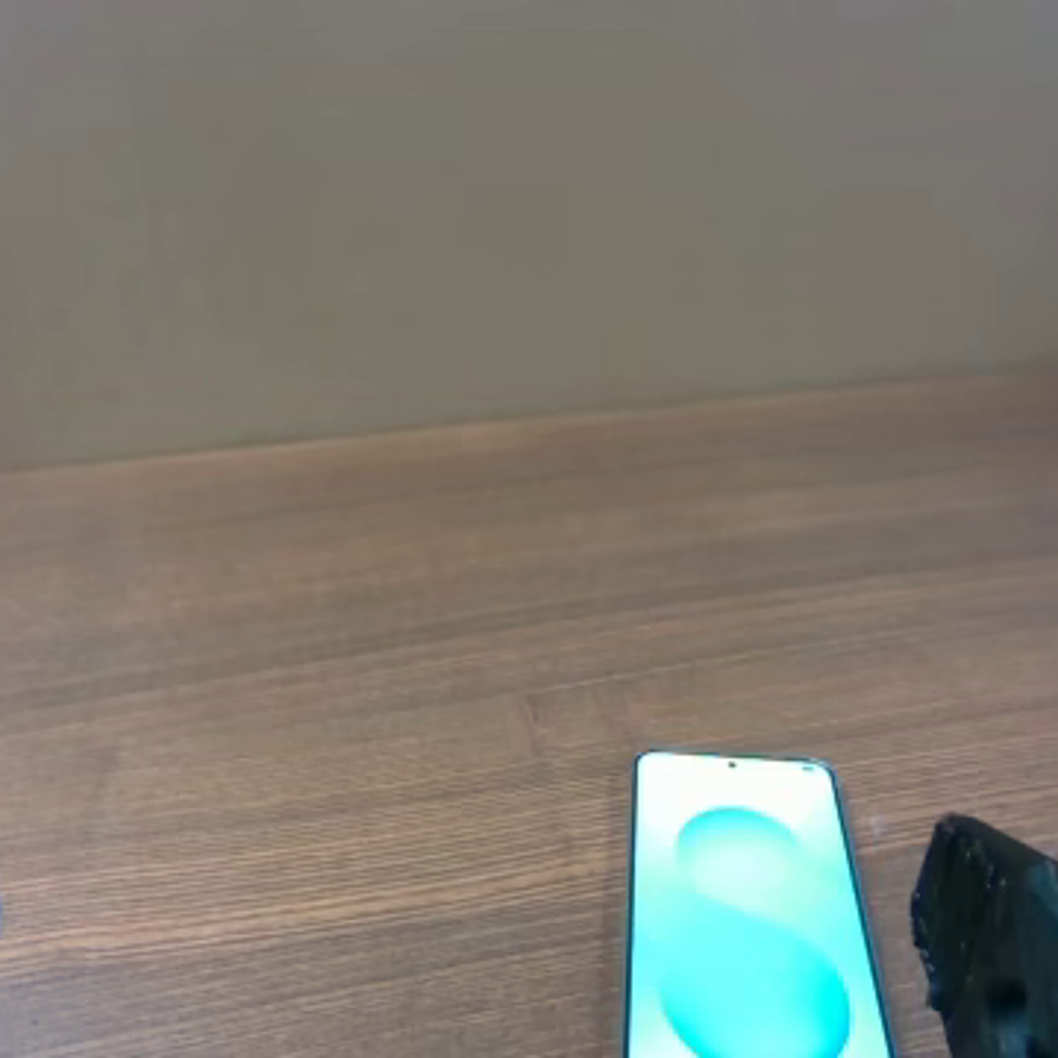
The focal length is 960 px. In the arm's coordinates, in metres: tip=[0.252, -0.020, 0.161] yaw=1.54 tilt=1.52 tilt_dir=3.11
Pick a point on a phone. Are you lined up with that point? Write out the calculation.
Phone: pixel (750, 974)
Going straight down, the gripper lands: below the image
Error right in the image ~ 0.075 m
Error up in the image ~ 0.105 m
Image right, in the arm's axes = (cos(yaw), sin(yaw)) = (cos(1.54), sin(1.54)) = (0.031, 1.000)
Image up, in the arm's axes = (-sin(yaw), cos(yaw)) = (-1.000, 0.031)
Move = error right * image right + error up * image up = 0.075 * (0.031, 1.000) + 0.105 * (-1.000, 0.031) = (-0.103, 0.078) m
Goal = tip + move = (0.252, -0.020) + (-0.103, 0.078) = (0.149, 0.058) m
Length of the move = sqrt((-0.103)**2 + 0.078**2) = 0.129 m
Lined up (within 0.02 m)? 0.129 >= 0.02, so no
